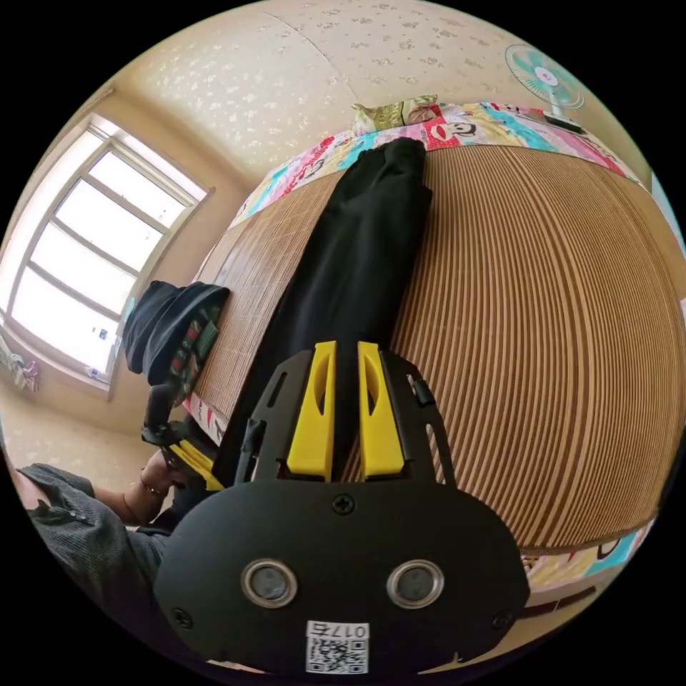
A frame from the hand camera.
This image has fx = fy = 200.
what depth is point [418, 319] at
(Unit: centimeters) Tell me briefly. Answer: In this image, the depth of point [418, 319] is roughly 24.4 cm.
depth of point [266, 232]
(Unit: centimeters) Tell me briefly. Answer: The z-distance from the camera to point [266, 232] is 60.5 cm.
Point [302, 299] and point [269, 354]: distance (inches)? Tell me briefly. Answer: A string stretched from point [302, 299] to point [269, 354] would measure 4.6 in.
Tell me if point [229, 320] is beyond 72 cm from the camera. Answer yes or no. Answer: No
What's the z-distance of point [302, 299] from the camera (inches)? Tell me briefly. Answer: In this image, the depth of point [302, 299] is roughly 13.8 in.
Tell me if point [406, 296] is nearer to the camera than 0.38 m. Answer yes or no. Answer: Yes
